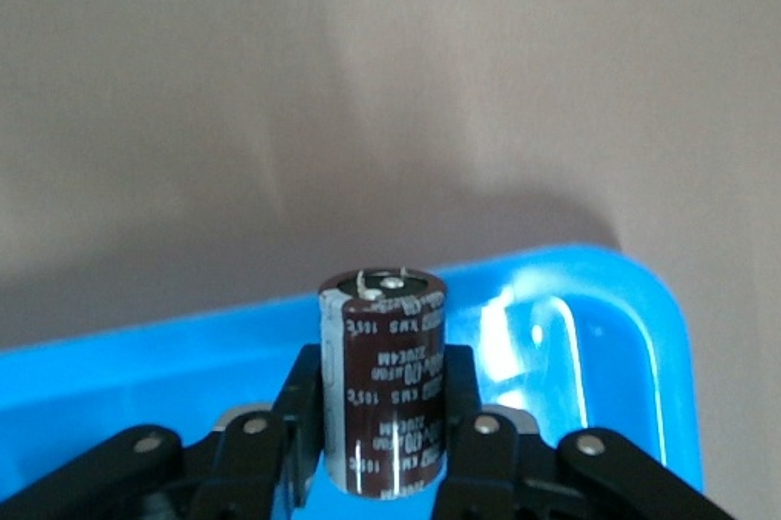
the electrolytic capacitor width (real): 27 mm
the electrolytic capacitor depth: 128 mm
real length of the electrolytic capacitor: 51 mm
